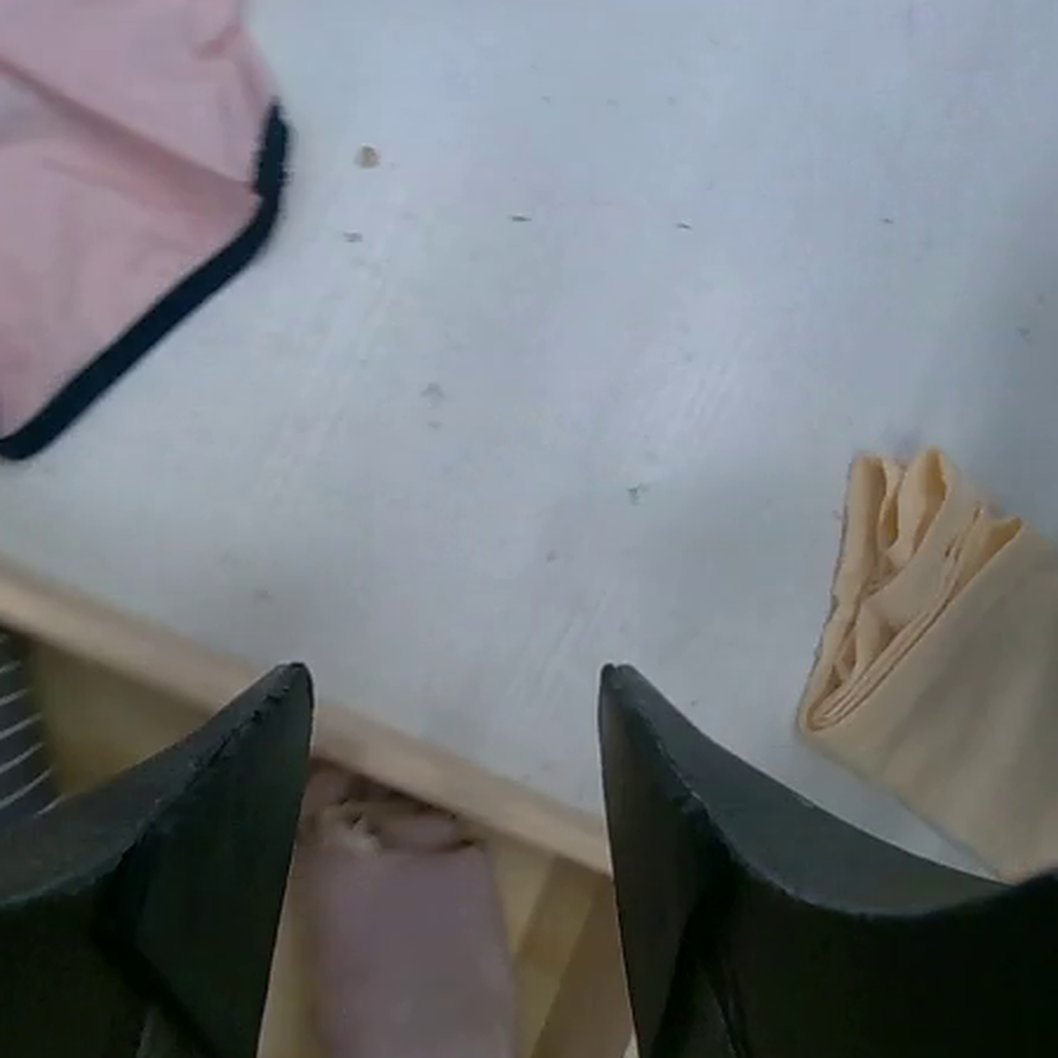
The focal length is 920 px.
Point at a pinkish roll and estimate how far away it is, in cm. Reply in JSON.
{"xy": [412, 929], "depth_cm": 21.3}
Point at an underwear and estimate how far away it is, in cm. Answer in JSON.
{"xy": [965, 664], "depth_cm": 30.4}
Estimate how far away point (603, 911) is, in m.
0.255
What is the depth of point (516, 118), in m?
0.275
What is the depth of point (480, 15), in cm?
27.4
